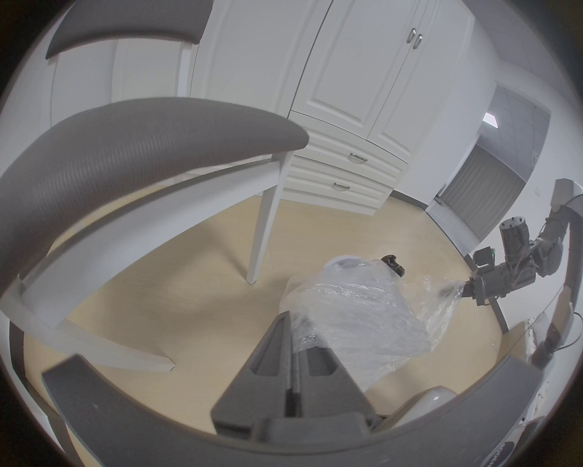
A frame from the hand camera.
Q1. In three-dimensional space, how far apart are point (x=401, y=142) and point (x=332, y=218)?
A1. 23.4 inches.

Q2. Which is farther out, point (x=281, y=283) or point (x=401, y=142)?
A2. Point (x=401, y=142).

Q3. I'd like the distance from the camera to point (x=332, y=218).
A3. 35.0 inches.

